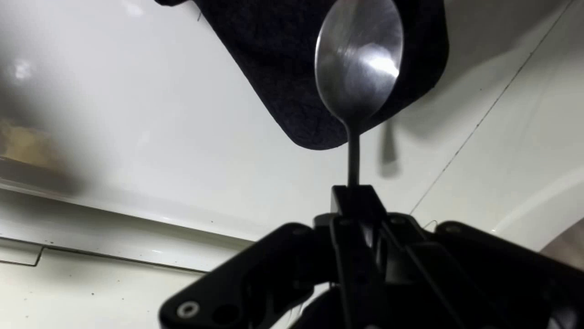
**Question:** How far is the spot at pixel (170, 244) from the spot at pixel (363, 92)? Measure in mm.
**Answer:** 220 millimetres

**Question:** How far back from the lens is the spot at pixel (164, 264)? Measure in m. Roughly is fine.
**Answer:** 0.31 metres

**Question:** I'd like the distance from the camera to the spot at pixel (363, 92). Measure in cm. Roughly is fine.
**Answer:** 17 centimetres

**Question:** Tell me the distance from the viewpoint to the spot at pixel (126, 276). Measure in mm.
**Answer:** 288 millimetres

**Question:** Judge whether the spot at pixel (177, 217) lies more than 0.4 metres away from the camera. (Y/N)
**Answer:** N

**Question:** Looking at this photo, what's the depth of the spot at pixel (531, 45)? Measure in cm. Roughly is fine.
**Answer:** 30 centimetres

